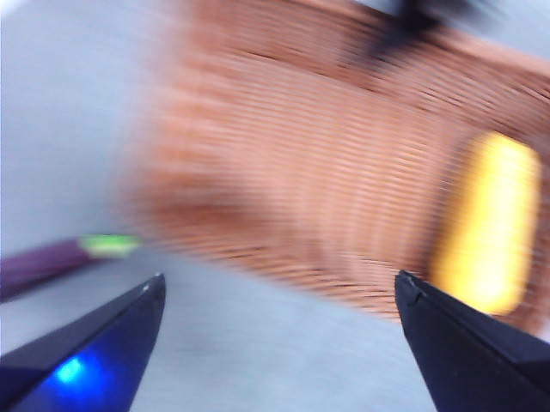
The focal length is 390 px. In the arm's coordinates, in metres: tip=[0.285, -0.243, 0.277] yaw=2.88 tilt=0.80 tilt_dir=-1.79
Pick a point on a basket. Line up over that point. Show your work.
Basket: pixel (326, 172)
Where the gripper would land: (297, 354)
Offset right in the image ≈ 0.032 m
Offset up in the image ≈ 0.144 m
Image right, in the arm's axes = (cos(yaw), sin(yaw)) = (cos(2.88), sin(2.88)) = (-0.966, 0.259)
Image up, in the arm's axes = (-sin(yaw), cos(yaw)) = (-0.259, -0.966)
Move = offset right · image right + offset up · image up = 0.032 · (-0.966, 0.259) + 0.144 · (-0.259, -0.966) = (-0.068, -0.131) m
Target = tip + move = (0.285, -0.243) + (-0.068, -0.131) = (0.217, -0.374) m
Distance to move = √((-0.068)² + (-0.131)²) = 0.148 m
Lined up to begin with (within 0.02 m)? 0.148 ≥ 0.02, so no
